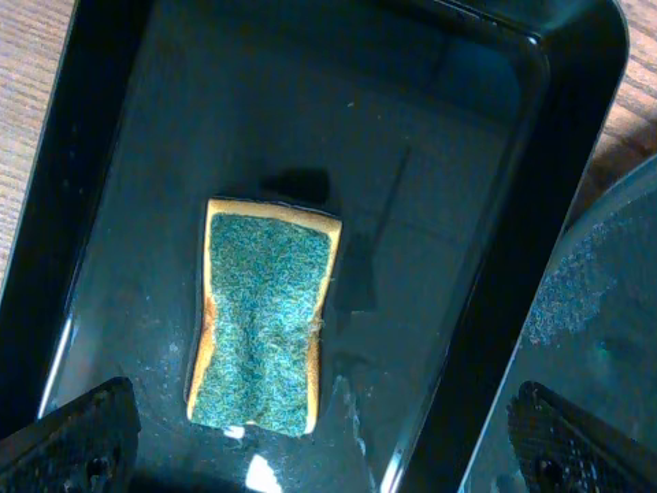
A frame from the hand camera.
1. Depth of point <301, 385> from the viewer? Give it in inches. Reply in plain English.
In this image, the depth of point <301, 385> is roughly 7 inches.
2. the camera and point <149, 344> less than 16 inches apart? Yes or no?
yes
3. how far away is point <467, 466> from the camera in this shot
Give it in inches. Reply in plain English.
From the lens, point <467, 466> is about 7 inches away.
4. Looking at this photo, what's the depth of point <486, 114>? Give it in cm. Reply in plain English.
The depth of point <486, 114> is 20 centimeters.
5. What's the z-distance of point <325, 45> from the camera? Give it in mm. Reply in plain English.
From where the picture was taken, point <325, 45> is about 189 millimeters away.
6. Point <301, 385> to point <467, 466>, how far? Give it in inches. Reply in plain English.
Between point <301, 385> and point <467, 466>, the distance is 3 inches.
